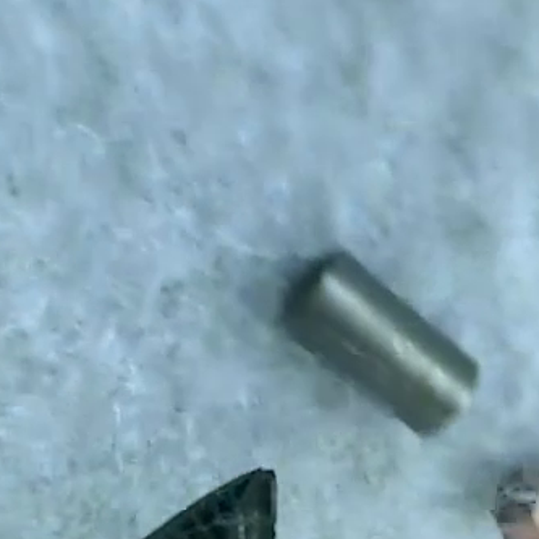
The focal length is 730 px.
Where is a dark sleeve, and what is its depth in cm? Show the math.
Position in the image: (381, 343)
Endpoints: (295, 274), (459, 413)
Size in the image = √((459 − 295)² + (413 − 274)²) = 215 px
Real size ≈ 4.0 cm
Depth = focal length × real size / size in the image = 730 × 4.0 / 215 = 13.6 cm
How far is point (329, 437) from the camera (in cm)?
14.9
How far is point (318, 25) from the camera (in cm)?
12.5
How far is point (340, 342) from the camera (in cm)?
12.7
